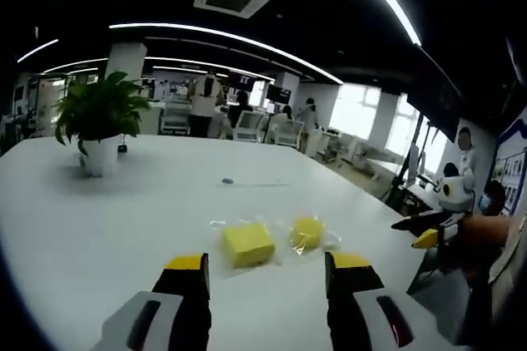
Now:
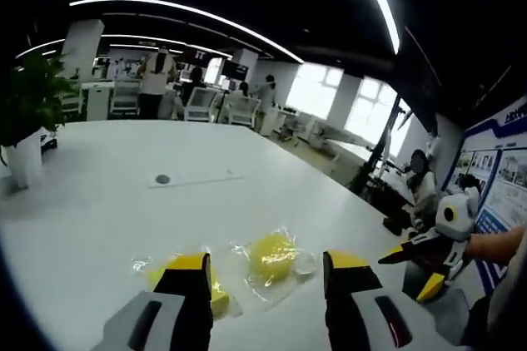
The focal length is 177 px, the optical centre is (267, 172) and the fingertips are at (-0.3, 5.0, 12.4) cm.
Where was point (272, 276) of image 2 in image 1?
[306, 244]
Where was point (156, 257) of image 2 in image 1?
[226, 223]
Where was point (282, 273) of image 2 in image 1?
[314, 244]
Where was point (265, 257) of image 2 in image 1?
[303, 233]
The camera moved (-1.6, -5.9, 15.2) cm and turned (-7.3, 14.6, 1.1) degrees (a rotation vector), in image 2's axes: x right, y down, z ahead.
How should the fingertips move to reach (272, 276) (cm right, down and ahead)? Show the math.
Same point in image 1: (306, 244)
Lens distortion: too large to triangulate
Depth by eye ≈ 25.2 cm
Right of the camera ≈ 0.8 cm
Down from the camera ≈ 17.0 cm
From the fingertips = (right, down, depth) − fingertips = (0.8, 17.0, 25.2) − (-0.3, 5.0, 12.4) = (1.1, 12.0, 12.8) cm
Would closing now pinch that exact spot? no
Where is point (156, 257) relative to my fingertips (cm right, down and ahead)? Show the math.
Same point in image 1: (226, 223)
Lens distortion: too large to triangulate
Depth by eye ≈ 21.6 cm
Right of the camera ≈ -17.8 cm
Down from the camera ≈ 13.6 cm
From the fingertips = (right, down, depth) − fingertips = (-17.8, 13.6, 21.6) − (-0.3, 5.0, 12.4) = (-17.5, 8.6, 9.2) cm
Would closing now pinch that exact spot? no
